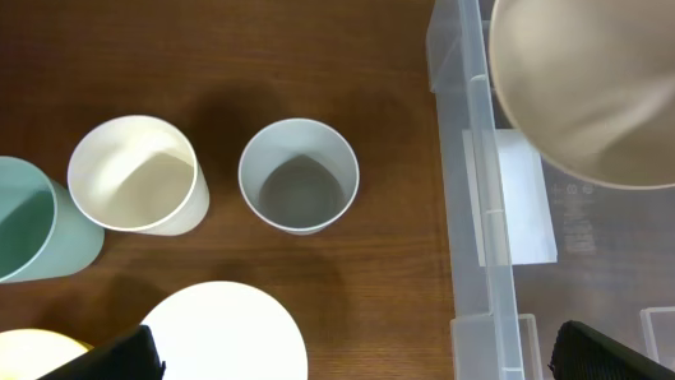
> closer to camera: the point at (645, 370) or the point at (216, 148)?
The point at (645, 370)
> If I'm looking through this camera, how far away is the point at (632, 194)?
About 37.0 centimetres
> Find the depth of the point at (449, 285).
About 34.1 centimetres
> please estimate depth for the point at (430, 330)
About 33.0 centimetres
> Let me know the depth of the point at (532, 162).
About 37.4 centimetres
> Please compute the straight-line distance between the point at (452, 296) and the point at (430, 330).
About 3.4 centimetres
